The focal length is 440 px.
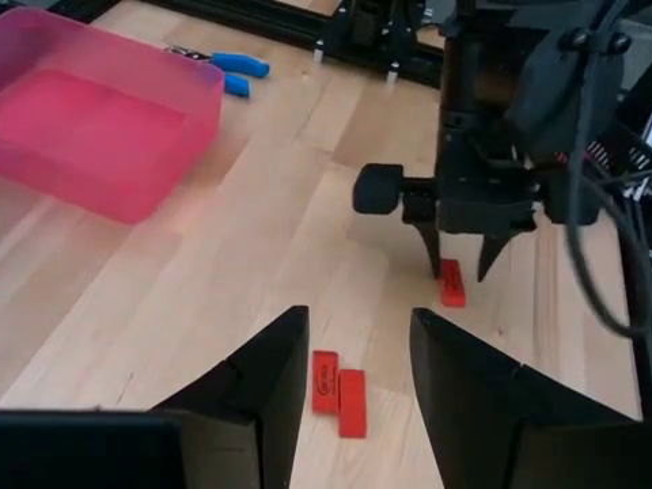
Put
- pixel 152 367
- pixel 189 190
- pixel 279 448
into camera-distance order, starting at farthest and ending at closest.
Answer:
1. pixel 189 190
2. pixel 152 367
3. pixel 279 448

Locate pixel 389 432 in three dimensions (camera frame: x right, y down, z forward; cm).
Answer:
(4.7, 14.0, 32.7)

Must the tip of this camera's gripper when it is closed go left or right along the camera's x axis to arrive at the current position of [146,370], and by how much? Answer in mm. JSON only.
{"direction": "left", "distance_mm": 144}

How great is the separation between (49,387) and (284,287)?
0.633 ft

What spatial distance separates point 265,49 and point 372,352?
460 mm

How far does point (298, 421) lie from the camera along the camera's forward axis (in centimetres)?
9.0

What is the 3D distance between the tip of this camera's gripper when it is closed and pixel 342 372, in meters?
0.248

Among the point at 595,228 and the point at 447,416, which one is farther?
the point at 595,228

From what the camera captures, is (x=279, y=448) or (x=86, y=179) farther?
(x=86, y=179)

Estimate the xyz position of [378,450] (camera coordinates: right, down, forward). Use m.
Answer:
(0.038, 0.150, 0.318)

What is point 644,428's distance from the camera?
0.129 feet

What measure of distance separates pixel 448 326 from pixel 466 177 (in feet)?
0.824

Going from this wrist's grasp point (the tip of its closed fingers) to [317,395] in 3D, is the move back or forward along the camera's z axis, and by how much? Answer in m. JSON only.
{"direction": "forward", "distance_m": 0.221}

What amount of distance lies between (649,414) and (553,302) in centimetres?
11.5

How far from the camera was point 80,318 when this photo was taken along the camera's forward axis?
34.4cm

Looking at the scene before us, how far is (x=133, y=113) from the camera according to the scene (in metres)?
0.498

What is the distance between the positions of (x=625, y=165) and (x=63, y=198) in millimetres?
620

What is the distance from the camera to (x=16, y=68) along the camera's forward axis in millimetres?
496

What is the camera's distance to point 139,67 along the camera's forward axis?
489mm

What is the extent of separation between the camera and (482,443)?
68 millimetres

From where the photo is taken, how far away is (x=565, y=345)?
396mm

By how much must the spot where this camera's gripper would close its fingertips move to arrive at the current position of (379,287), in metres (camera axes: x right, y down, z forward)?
(0.041, 0.019, 0.294)

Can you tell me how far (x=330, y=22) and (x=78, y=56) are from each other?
333 mm

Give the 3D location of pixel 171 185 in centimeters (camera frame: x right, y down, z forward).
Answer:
(-15.3, -5.9, 43.5)

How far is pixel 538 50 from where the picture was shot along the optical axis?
0.783ft

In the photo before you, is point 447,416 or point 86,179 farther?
point 86,179

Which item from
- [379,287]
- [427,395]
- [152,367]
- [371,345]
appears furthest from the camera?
[379,287]
